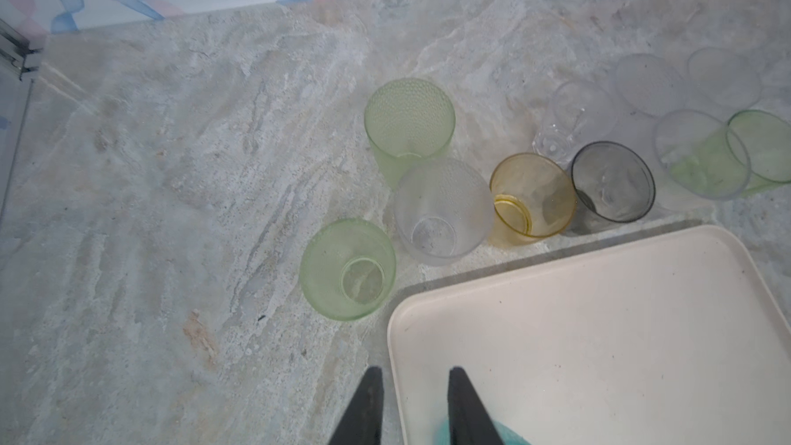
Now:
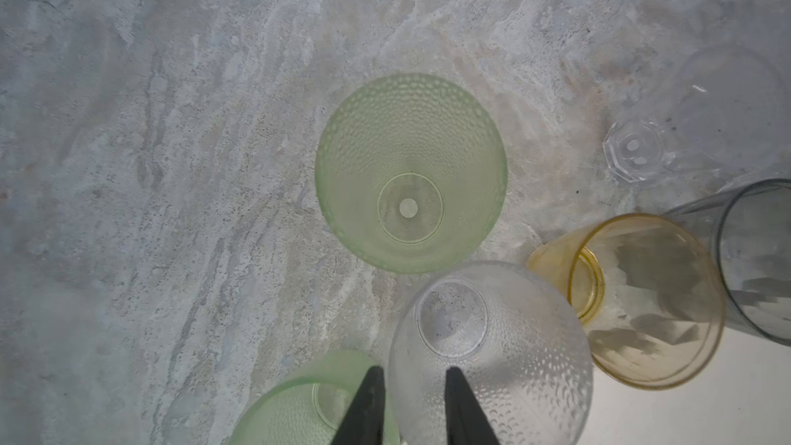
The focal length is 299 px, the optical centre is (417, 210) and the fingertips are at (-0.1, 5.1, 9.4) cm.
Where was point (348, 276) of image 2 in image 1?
[368, 211]
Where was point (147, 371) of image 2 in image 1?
[233, 260]
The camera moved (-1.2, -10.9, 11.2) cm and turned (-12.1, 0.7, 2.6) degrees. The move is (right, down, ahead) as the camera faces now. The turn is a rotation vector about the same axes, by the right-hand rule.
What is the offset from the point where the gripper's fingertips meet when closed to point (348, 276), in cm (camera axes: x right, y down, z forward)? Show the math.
In image 1: (368, 211)
Lens distortion: small
Without the rotation = (368, 211) rotated by (12.1, -0.7, -2.6) degrees = (362, 149)
Parallax in y = 149 - 276 = -127 px
Pixels from centre = 149 - 210 = -61 px
Depth = (focal length * move down - pixels from centre * move ahead) / parallax = (299 * (-10.9) - (-61) * 11.2) / (-127) = (-3259.1 - (-683.2)) / (-127) = -2575.9 / (-127) = 20.3 cm
Right of the camera ~ -4.7 cm
Down from the camera ~ 4.2 cm
From the fingertips = (right, down, depth) - fingertips = (-4.7, 4.2, 20.3) - (-0.1, 5.1, 9.4) = (-4.6, -0.9, 10.9) cm
Would closing now pinch that exact spot? no
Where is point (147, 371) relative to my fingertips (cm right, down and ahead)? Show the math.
In image 1: (233, 260)
Lens distortion: small
Without the rotation = (233, 260) rotated by (12.1, -0.7, -2.6) degrees = (232, 205)
Parallax in y = 205 - 371 = -166 px
Pixels from centre = 205 - 210 = -5 px
Depth = (focal length * move down - pixels from centre * move ahead) / parallax = (299 * (-10.9) - (-5) * 11.2) / (-166) = (-3259.1 - (-56)) / (-166) = -3203.1 / (-166) = 19.3 cm
Right of the camera ~ -17.5 cm
Down from the camera ~ 9.7 cm
From the fingertips = (right, down, depth) - fingertips = (-17.5, 9.7, 19.3) - (-0.1, 5.1, 9.4) = (-17.4, 4.6, 9.9) cm
Would closing now pinch that exact spot? no
